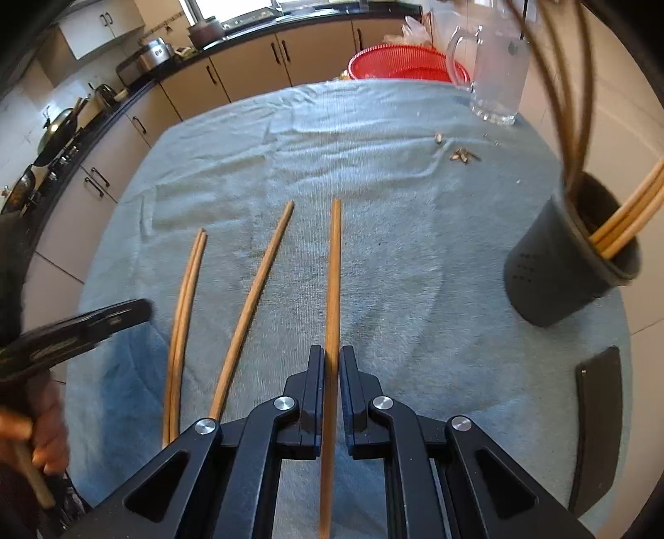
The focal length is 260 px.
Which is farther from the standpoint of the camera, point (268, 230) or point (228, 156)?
point (228, 156)

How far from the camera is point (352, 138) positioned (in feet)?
0.865

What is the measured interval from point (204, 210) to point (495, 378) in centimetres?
31.8

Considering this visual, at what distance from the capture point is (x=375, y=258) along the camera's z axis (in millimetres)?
197

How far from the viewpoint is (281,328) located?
0.186 meters

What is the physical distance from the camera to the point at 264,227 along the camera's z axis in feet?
0.742

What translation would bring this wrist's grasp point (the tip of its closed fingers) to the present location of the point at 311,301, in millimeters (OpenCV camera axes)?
(-12, -26, 62)

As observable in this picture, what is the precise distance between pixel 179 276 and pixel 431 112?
376mm

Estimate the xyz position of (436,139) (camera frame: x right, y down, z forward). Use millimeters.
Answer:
(130, -173, 244)

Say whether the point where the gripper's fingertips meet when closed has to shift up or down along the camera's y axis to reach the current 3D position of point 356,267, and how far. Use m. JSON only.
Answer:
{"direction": "up", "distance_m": 0.052}

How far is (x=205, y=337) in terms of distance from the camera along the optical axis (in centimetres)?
19.2

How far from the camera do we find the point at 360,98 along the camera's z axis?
0.307 metres

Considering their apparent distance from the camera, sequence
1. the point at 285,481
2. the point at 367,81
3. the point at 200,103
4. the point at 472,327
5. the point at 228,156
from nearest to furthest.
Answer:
the point at 285,481 → the point at 472,327 → the point at 228,156 → the point at 367,81 → the point at 200,103

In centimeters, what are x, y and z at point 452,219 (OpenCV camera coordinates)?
(11.2, -6.0, 20.0)

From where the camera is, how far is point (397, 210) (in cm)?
21.2

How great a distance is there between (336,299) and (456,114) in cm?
33.8

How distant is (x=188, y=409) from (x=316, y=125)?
35.0cm

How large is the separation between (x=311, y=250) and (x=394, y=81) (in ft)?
1.223

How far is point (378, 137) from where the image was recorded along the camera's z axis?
0.848ft

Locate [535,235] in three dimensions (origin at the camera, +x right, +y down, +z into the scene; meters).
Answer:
(0.139, -0.034, 0.124)

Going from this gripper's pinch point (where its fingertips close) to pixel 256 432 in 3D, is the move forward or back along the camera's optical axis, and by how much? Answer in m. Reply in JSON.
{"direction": "back", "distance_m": 0.070}

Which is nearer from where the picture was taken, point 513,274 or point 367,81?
point 513,274

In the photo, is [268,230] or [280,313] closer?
[280,313]

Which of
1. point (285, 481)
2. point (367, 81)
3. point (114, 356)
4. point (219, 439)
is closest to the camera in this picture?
point (219, 439)

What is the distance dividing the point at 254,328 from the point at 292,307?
0.034 m

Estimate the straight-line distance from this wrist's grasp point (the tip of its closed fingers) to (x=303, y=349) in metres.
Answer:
0.052

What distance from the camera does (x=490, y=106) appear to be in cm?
24.5
